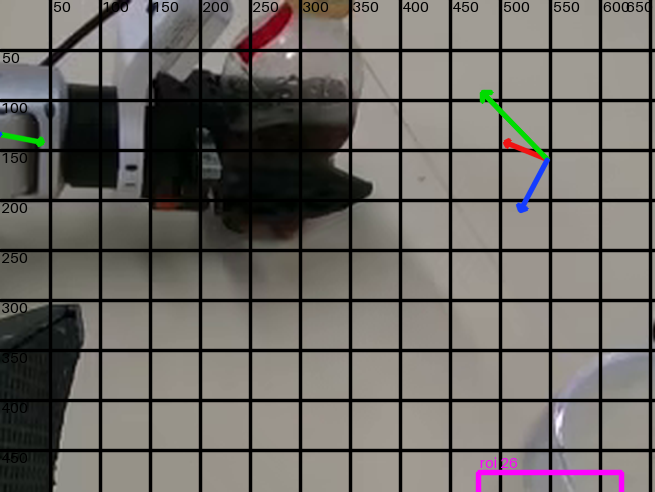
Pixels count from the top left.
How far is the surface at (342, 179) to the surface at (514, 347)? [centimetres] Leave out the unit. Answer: 11.7
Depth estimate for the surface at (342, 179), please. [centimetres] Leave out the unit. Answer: 44.2
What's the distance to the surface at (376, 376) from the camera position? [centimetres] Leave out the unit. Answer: 39.6
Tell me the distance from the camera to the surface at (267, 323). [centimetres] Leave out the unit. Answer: 41.1
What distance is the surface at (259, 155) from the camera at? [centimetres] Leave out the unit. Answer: 41.4
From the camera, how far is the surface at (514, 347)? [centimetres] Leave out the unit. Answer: 41.9
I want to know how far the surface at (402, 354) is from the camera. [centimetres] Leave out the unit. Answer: 40.7
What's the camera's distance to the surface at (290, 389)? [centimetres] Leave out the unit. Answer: 38.5
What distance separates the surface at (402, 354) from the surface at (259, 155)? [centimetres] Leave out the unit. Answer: 11.5
